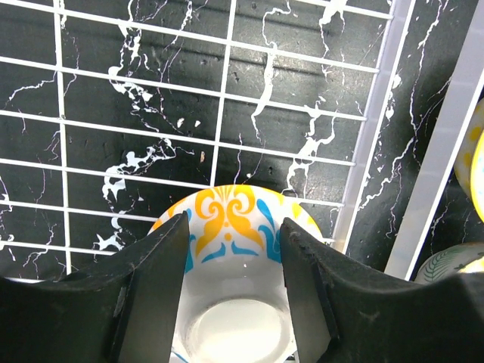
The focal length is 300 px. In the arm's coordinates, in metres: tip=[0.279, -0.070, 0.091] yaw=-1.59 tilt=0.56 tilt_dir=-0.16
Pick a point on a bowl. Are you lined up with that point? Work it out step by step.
Bowl: at (234, 314)
Where the gripper would land: (232, 221)
Error right in the picture ≈ 0.000 m
Error up in the picture ≈ -0.035 m
Picture right, in the arm's axes = (cos(yaw), sin(yaw)) = (cos(-1.59), sin(-1.59)) = (-0.019, -1.000)
Picture up, in the arm's axes = (-sin(yaw), cos(yaw)) = (1.000, -0.019)
Move = error right × picture right + error up × picture up = 0.000 × (-0.019, -1.000) + (-0.035) × (1.000, -0.019) = (-0.035, 0.001) m
Target = tip + move = (0.279, -0.070) + (-0.035, 0.001) = (0.244, -0.069) m
Length of the move = √((-0.035)² + 0.001²) = 0.035 m
Lined up (within 0.02 m)? 0.035 ≥ 0.02, so no
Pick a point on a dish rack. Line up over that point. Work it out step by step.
Dish rack: at (466, 85)
Where the gripper would land: (232, 221)
Error right in the picture ≈ 0.084 m
Error up in the picture ≈ 0.066 m
Picture right, in the arm's axes = (cos(yaw), sin(yaw)) = (cos(-1.59), sin(-1.59)) = (-0.019, -1.000)
Picture up, in the arm's axes = (-sin(yaw), cos(yaw)) = (1.000, -0.019)
Move = error right × picture right + error up × picture up = 0.084 × (-0.019, -1.000) + 0.066 × (1.000, -0.019) = (0.064, -0.085) m
Target = tip + move = (0.279, -0.070) + (0.064, -0.085) = (0.343, -0.155) m
Length of the move = √(0.064² + (-0.085)²) = 0.106 m
Lined up already (within 0.02 m)? 0.106 ≥ 0.02, so no
